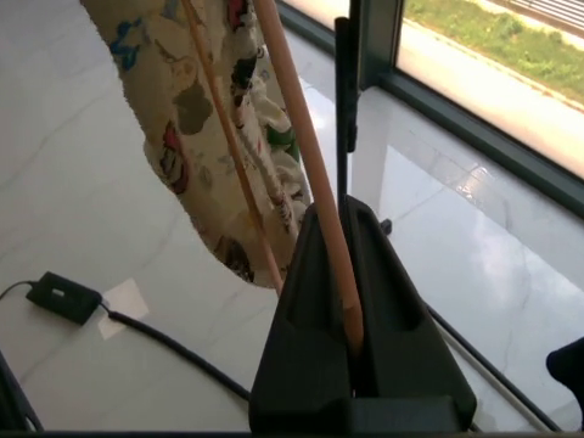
[request] Please identify which of the spot at pixel 218,313 and the spot at pixel 107,161 is nearest the camera.
[reply] the spot at pixel 218,313
[request] camera to the spot at pixel 375,83 longer than camera to the spot at pixel 77,260? (yes/no)
[reply] yes
[request] distance from the spot at pixel 375,83 to the spot at pixel 77,260?
[reply] 42.3 inches
[request] the spot at pixel 175,402 further than 46 inches from cam
(yes/no)
[reply] no
